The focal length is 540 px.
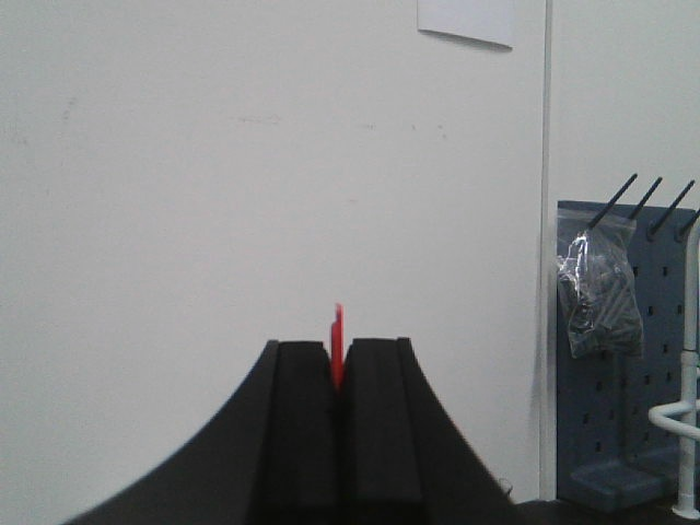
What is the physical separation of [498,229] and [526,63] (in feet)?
1.026

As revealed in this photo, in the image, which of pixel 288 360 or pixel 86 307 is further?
pixel 86 307

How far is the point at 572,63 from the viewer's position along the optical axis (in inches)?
41.39

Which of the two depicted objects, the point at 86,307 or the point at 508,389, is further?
the point at 508,389

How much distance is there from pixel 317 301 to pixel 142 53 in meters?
0.420

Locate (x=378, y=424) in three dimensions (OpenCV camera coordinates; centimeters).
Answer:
(0.6, 2.9, 8.4)

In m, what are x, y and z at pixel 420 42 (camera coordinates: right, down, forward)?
(0.138, -0.327, 0.903)

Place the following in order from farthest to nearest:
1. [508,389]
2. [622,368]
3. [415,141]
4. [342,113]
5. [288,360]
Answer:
1. [622,368]
2. [508,389]
3. [415,141]
4. [342,113]
5. [288,360]

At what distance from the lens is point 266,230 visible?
30.93 inches

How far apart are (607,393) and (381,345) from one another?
111.3 cm

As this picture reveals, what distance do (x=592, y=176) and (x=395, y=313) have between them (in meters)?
0.515

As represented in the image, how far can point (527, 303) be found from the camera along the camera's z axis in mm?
1006

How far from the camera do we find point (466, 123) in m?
0.945

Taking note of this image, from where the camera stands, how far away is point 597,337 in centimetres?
94.1

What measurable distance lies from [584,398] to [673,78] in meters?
0.717

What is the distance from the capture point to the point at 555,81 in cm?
103.0

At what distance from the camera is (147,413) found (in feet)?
2.335

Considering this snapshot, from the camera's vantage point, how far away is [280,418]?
0.089m

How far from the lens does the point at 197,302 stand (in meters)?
0.741

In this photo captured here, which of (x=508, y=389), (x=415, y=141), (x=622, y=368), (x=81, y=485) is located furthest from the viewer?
(x=622, y=368)

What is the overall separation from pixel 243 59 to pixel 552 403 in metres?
0.811

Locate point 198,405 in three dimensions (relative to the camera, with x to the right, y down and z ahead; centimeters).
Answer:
(-19.0, 22.7, 74.1)

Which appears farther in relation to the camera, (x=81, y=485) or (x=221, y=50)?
(x=221, y=50)
